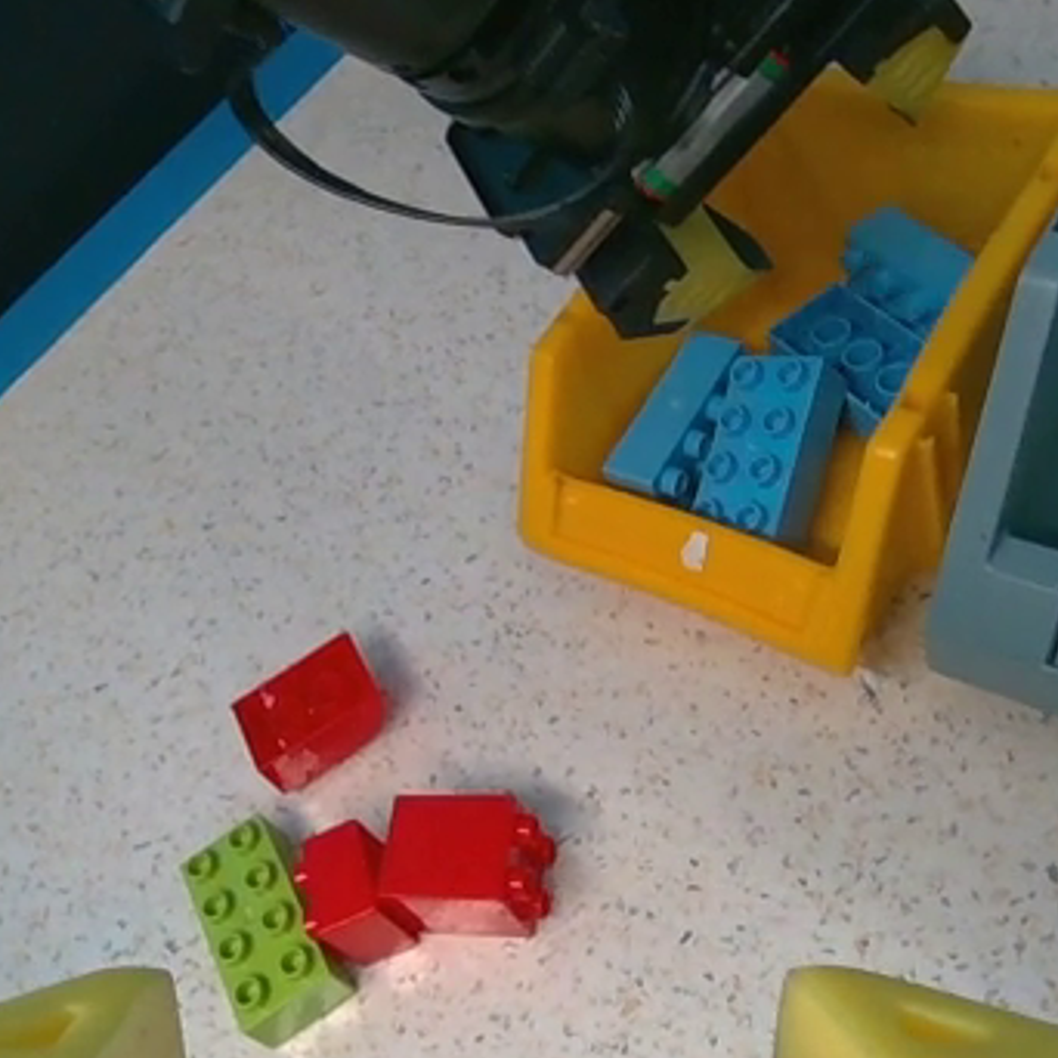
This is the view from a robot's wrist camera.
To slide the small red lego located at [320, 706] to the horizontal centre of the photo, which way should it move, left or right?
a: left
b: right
b
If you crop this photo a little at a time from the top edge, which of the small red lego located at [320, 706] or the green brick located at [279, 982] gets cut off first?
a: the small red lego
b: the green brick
a
